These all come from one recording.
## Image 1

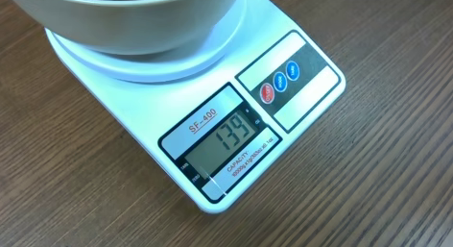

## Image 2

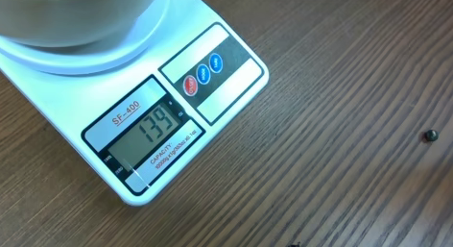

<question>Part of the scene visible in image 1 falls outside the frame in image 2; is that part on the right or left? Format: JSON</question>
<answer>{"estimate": "left"}</answer>
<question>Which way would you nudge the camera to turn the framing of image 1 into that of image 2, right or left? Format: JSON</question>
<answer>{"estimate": "right"}</answer>
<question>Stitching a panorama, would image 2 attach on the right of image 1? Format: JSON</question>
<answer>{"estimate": "yes"}</answer>
